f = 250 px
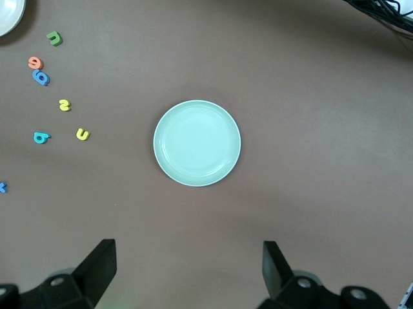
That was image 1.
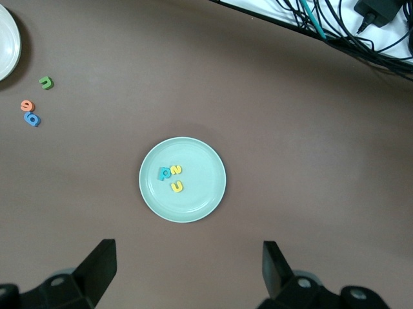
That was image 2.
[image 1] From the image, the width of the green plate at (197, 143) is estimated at 20.1 centimeters.
